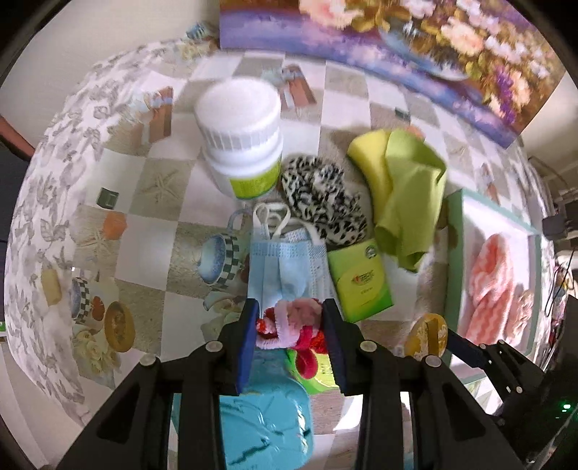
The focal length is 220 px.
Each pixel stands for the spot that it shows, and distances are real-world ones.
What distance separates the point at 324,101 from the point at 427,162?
144 millimetres

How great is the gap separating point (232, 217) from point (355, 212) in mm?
110

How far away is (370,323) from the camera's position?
19.5 cm

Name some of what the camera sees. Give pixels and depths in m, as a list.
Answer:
- fluffy red-and-pink yarn scrunchie (291,324): 0.104 m
- patterned tablecloth (159,181): 0.194 m
- furry leopard-print scrunchie (322,192): 0.168 m
- rumpled lime-green cloth (408,192): 0.166 m
- crumpled pale blue face mask (285,268): 0.173 m

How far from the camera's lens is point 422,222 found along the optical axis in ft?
0.49

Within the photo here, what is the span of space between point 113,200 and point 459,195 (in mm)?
382

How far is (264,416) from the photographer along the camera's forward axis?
3.71 inches

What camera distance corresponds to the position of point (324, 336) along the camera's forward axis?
10.8cm

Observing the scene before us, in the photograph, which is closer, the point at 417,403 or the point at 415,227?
the point at 417,403

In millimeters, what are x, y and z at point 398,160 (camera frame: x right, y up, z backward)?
(104, 83, -178)

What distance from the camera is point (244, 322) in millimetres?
92

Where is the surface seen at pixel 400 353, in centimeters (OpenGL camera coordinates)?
(11.8, -11.0, -19.2)

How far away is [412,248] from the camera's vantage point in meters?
0.15

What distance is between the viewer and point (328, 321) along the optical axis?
0.319ft

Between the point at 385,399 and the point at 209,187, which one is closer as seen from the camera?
the point at 385,399

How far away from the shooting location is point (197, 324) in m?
0.18

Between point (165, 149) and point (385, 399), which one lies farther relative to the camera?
point (165, 149)

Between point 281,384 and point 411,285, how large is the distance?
0.17 m
